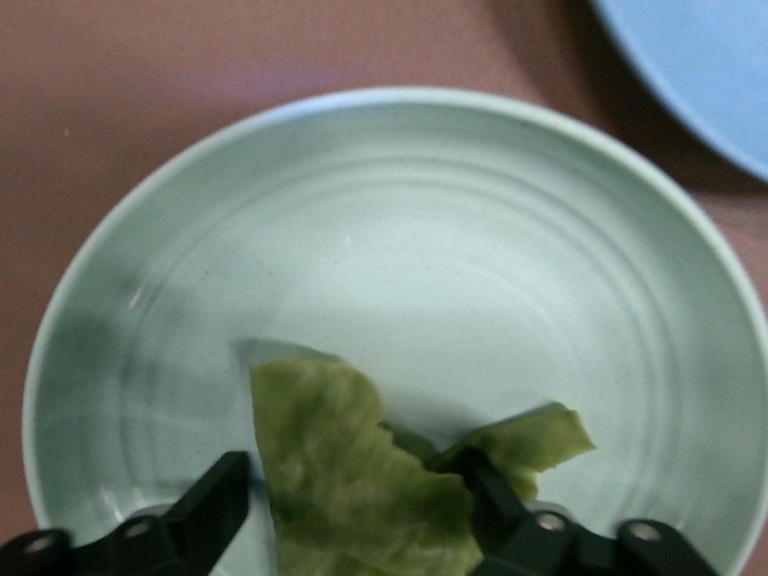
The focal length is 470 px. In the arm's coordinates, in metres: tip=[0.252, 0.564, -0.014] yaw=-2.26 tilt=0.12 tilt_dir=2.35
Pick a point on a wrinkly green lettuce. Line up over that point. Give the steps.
Wrinkly green lettuce: pixel (348, 481)
Going straight down, the gripper lands at: (356, 458)
Error right in the picture: about 0.000 m
Error up in the picture: about 0.011 m, after correcting for the viewing angle (in raw pixels, the point is below the landing spot)
Picture right, in the arm's axes = (cos(yaw), sin(yaw)) = (cos(-2.26), sin(-2.26)) = (-0.636, -0.772)
Picture up, in the arm's axes = (-sin(yaw), cos(yaw)) = (0.772, -0.636)
Move = error right * picture right + error up * picture up = 0.000 * (-0.636, -0.772) + 0.011 * (0.772, -0.636) = (0.008, -0.007) m
Target = tip + move = (0.252, 0.564) + (0.008, -0.007) = (0.260, 0.557) m
Distance to move = sqrt(0.008^2 + (-0.007)^2) = 0.011 m
Lined up to begin with (within 0.02 m)? 0.011 < 0.02, so yes
